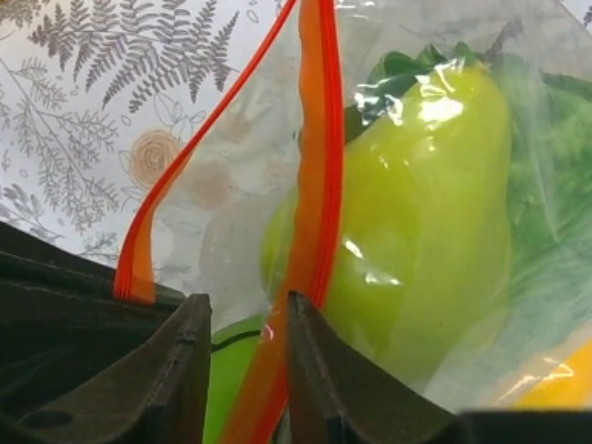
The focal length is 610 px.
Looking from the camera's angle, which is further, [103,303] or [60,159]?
[60,159]

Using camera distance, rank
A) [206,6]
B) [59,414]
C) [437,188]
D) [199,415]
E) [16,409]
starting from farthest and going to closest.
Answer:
[206,6] > [437,188] > [16,409] > [199,415] > [59,414]

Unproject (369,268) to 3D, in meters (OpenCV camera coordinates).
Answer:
(0.020, 0.013, 0.168)

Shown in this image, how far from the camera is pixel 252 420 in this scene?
0.153m

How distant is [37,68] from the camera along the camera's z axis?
410 mm

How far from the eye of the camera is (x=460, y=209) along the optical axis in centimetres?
16.9

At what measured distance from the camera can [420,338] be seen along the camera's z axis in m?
0.170

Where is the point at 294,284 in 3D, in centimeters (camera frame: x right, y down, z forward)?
(-0.1, 1.6, 15.4)

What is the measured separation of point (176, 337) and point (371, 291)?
73 millimetres

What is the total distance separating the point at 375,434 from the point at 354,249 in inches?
4.08

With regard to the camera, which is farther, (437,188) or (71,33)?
(71,33)

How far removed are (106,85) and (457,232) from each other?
0.297 meters

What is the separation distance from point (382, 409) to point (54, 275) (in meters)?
0.093

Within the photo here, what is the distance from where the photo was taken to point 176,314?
0.411 feet

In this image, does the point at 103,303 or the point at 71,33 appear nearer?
the point at 103,303

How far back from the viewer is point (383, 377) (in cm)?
9.3

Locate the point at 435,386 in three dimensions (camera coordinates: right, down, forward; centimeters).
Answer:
(4.0, 4.7, 17.6)

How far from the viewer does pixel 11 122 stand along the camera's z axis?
41.6 centimetres

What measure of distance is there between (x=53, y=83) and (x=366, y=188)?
0.314m

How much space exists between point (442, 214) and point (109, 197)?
0.278 m

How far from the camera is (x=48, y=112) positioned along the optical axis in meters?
0.407

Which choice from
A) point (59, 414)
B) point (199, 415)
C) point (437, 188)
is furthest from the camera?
point (437, 188)

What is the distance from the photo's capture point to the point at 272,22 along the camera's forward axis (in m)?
0.358
